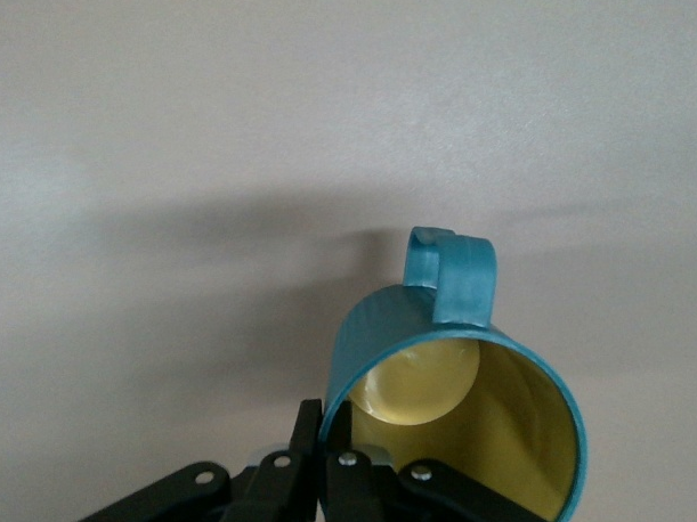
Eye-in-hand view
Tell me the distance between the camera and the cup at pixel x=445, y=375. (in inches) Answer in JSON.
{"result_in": 8.1}
